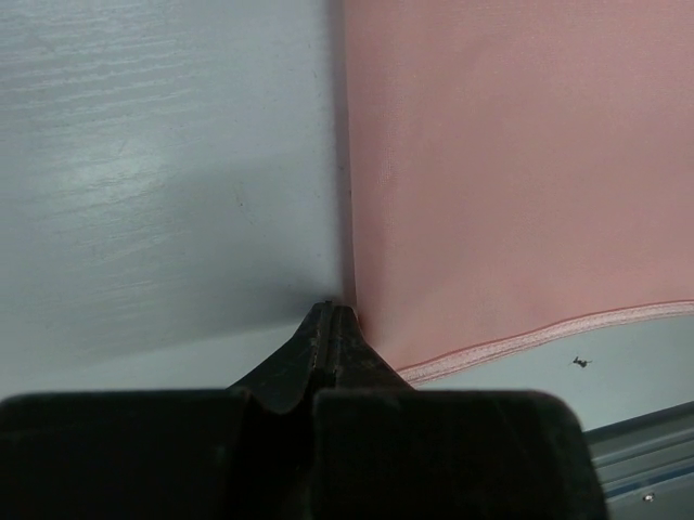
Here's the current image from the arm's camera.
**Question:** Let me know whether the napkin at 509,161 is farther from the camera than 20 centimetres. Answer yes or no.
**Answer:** no

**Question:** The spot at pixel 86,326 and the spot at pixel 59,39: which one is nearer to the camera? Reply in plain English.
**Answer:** Checking the spot at pixel 86,326 against the spot at pixel 59,39, the one with less depth is the spot at pixel 59,39.

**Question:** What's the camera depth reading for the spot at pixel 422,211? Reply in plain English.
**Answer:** Along the camera's viewing axis, the spot at pixel 422,211 is 13.7 centimetres out.

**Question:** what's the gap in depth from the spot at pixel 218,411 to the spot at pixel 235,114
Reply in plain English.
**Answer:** The range offset of the spot at pixel 235,114 beyond the spot at pixel 218,411 is 7.6 centimetres.

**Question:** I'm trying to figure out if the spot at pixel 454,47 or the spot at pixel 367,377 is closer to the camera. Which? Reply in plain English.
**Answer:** Out of the spot at pixel 454,47 and the spot at pixel 367,377, closest to the camera is the spot at pixel 367,377.

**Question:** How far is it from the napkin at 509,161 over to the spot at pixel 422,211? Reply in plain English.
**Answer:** A straight line from the napkin at 509,161 to the spot at pixel 422,211 would be 3.2 centimetres long.

